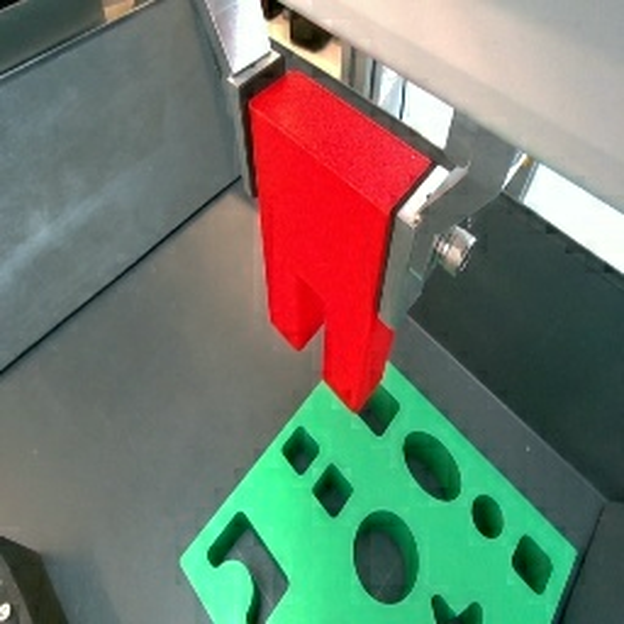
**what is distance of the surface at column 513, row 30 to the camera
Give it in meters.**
approximately 0.061 m

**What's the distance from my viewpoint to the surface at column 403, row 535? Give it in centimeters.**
approximately 33.3 cm

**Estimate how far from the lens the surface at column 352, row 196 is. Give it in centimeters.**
approximately 11.5 cm

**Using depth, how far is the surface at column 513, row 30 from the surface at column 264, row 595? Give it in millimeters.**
approximately 362 mm

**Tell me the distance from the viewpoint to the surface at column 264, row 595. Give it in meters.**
approximately 0.336 m

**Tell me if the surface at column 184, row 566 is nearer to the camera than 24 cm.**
no

